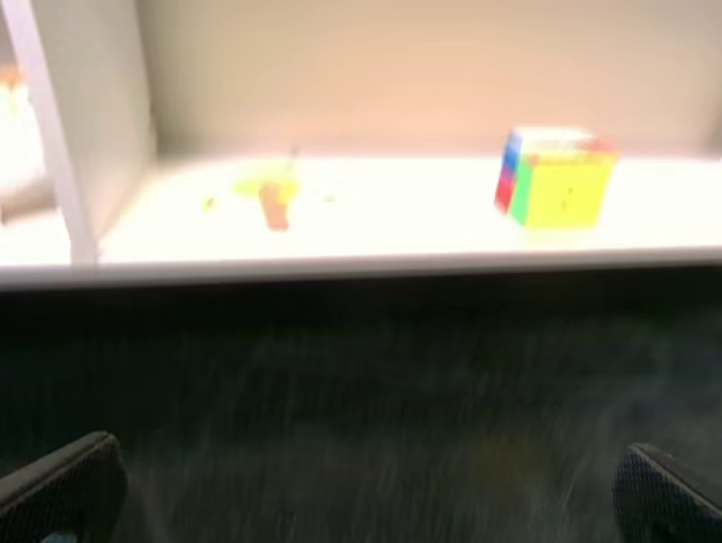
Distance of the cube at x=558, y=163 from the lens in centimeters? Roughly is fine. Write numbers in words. Thirty-one centimetres.
